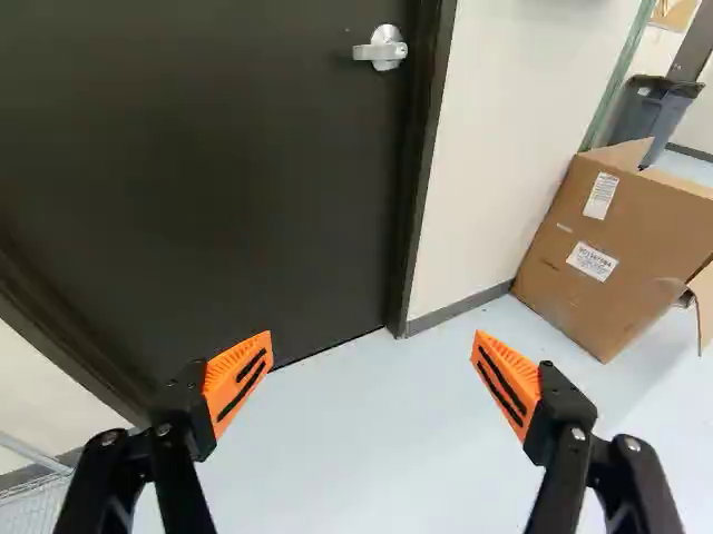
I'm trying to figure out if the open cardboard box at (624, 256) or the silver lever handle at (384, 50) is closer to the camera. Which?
Pretty sure it's the silver lever handle.
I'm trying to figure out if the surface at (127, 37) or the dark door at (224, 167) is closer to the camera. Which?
Pretty sure it's the surface at (127, 37).
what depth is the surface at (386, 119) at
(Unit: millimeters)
Looks like 692 mm.
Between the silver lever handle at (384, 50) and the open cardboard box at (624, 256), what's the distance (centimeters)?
approx 101.9 cm
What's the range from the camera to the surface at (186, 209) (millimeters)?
Looks like 644 mm.
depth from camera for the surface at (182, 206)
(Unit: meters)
Its depth is about 0.636 m.
